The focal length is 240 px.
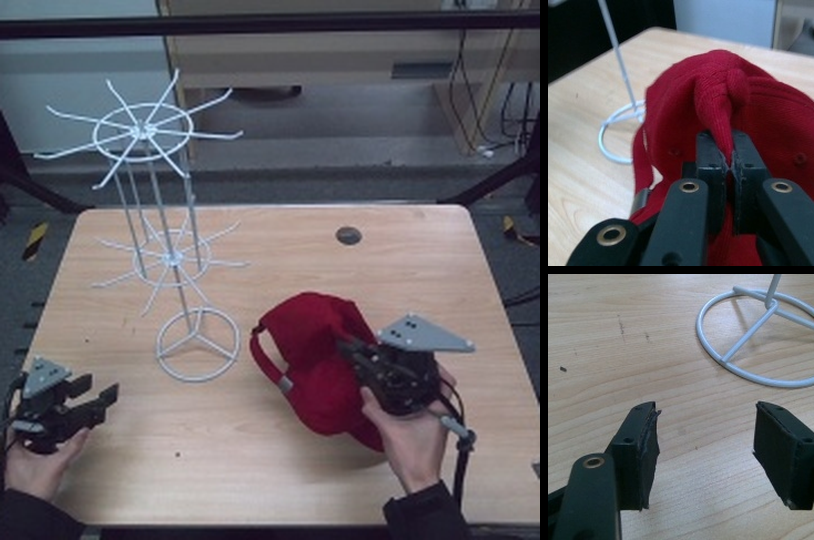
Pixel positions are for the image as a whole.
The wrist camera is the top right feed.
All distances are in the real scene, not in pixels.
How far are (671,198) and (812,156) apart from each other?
0.088 meters

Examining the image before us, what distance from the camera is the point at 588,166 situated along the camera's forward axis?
1.125 ft

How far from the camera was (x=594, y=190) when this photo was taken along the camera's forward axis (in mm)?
312

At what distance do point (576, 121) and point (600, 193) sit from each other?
17.0cm

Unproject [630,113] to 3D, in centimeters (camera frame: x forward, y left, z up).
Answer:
(41.7, 8.5, 3.3)

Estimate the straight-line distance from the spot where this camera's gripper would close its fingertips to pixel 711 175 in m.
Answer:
0.036

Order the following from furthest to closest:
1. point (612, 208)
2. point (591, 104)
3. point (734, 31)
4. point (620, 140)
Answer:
point (734, 31)
point (591, 104)
point (620, 140)
point (612, 208)

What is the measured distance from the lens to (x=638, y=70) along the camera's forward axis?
0.523 metres

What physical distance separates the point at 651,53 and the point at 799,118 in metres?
0.506

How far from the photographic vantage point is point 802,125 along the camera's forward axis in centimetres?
11.4

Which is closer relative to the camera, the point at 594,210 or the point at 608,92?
the point at 594,210

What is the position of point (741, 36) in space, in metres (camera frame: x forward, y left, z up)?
(1.355, -0.347, 0.556)

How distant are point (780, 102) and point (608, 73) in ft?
1.573

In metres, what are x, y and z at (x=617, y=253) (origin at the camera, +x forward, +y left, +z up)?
(0.051, 0.013, -0.025)

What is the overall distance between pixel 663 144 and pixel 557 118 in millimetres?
364

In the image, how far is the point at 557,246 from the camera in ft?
0.872

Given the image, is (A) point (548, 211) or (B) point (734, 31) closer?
(A) point (548, 211)

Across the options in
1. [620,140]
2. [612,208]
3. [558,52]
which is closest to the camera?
[612,208]

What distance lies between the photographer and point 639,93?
1.496 feet

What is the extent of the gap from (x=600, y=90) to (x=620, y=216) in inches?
11.32

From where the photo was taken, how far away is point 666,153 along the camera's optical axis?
0.143 metres

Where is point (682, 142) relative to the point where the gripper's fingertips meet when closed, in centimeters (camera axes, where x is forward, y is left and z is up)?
(2.6, 1.6, 0.1)

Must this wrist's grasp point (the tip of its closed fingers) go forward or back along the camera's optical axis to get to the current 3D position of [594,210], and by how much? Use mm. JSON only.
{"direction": "forward", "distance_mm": 179}

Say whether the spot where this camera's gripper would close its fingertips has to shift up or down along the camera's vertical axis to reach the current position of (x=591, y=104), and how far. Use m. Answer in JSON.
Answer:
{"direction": "up", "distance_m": 0.058}

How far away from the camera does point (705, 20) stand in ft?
4.531

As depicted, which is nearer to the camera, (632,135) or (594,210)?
(594,210)

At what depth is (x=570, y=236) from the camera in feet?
0.891
